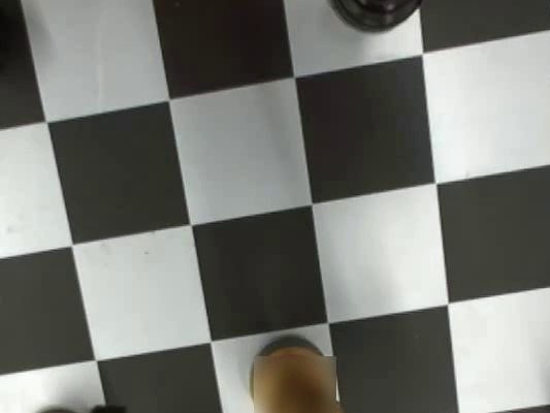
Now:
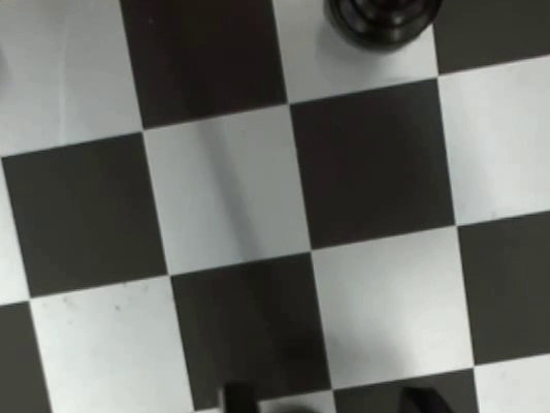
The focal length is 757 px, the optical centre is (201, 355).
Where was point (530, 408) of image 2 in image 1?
[496, 340]
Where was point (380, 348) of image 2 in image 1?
[369, 289]
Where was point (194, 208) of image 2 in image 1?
[213, 167]
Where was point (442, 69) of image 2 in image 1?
[426, 48]
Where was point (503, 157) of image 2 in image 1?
[477, 124]
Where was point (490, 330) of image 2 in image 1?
[463, 274]
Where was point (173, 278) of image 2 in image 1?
[195, 227]
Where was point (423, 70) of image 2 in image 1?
[410, 49]
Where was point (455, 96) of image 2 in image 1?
[438, 71]
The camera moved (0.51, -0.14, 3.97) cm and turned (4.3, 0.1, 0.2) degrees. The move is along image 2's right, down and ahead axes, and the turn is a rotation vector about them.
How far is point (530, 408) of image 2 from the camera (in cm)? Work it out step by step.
Match in image 1: (496, 340)
Lens distortion: small
Without the rotation = (496, 340) rotated by (-4.3, -0.1, -0.2) degrees = (495, 396)
Disparity in x = 495 - 530 = -35 px
Pixels from centre = 495 - 201 = 294 px
Depth = (focal length * move right - pixels from centre * move ahead) / disparity = (757 * 0.51 - 294 * 3.97) / (-35) = (386.07 - 1167.18) / (-35) = -781.11 / (-35) = 22.3 cm
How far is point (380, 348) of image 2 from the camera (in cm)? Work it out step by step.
Match in image 1: (369, 289)
Lens distortion: small
Without the rotation = (369, 289) rotated by (-4.3, -0.1, -0.2) degrees = (367, 345)
Disparity in x = 367 - 380 = -13 px
Pixels from centre = 367 - 201 = 166 px
Depth = (focal length * move right - pixels from centre * move ahead) / disparity = (757 * 0.51 - 166 * 3.97) / (-13) = (386.07 - 659.02) / (-13) = -272.95 / (-13) = 21.0 cm
